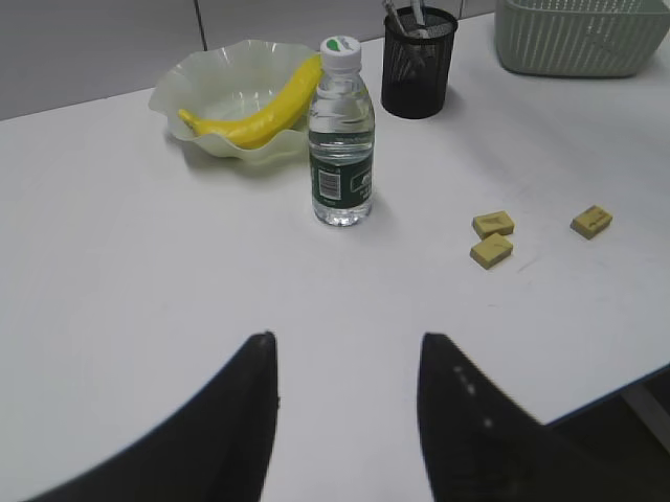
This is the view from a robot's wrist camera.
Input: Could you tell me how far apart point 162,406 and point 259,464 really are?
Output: about 0.301 m
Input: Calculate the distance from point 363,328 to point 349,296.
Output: about 0.035 m
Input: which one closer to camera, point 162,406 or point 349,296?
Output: point 162,406
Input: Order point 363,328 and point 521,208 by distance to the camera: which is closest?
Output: point 363,328
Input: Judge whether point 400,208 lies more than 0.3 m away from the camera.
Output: yes
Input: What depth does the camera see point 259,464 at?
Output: about 0.101 m
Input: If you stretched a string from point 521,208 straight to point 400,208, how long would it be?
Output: about 0.118 m
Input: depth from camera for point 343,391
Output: about 0.377 m
